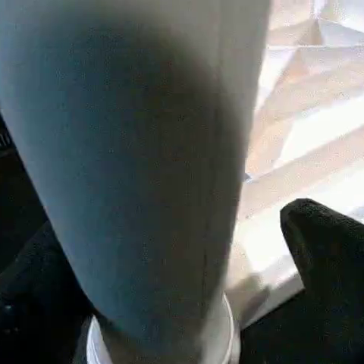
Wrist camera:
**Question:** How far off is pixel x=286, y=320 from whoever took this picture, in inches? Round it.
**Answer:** 6 inches, roughly.

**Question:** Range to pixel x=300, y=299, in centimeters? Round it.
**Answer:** 17 centimeters from the camera.

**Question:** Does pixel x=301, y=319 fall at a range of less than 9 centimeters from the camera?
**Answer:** No.

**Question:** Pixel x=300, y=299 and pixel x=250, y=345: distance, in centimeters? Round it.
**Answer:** Approximately 4 centimeters.

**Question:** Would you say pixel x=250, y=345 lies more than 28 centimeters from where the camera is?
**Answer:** No.

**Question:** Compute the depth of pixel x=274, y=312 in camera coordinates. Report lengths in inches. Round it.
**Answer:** 6 inches from the camera.

